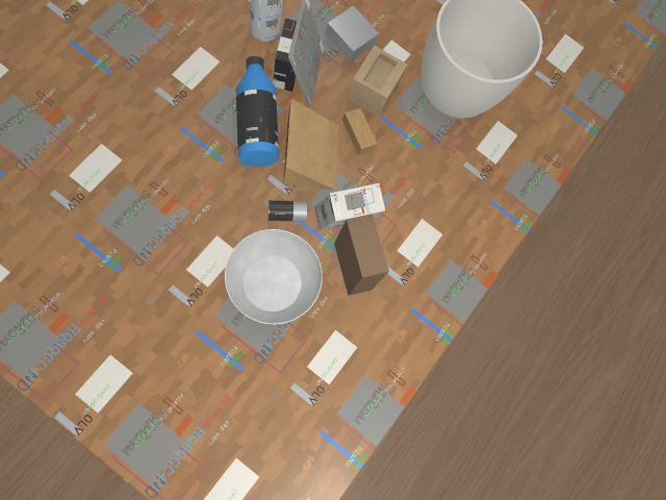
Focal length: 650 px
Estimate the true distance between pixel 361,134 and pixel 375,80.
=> 3.7 inches
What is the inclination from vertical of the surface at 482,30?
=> 8°
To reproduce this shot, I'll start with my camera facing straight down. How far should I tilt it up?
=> 17°
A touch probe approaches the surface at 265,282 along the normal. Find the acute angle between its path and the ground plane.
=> 90°
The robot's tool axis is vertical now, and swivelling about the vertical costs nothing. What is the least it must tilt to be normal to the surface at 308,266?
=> 58°
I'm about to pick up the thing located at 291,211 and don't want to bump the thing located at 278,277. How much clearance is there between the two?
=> 1.3 inches
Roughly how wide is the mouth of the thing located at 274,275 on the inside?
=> 5.7 inches
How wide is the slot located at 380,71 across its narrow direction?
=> 1.3 inches
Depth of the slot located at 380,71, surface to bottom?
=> 0.5 inches
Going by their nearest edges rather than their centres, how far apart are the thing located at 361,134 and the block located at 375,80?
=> 0.7 inches
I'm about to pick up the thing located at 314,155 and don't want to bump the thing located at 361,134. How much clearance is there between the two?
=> 0.4 inches
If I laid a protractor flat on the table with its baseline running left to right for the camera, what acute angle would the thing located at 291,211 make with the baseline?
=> 1°
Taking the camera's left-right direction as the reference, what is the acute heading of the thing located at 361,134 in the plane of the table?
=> 67°
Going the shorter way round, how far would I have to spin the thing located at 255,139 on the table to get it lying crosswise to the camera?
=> 86°
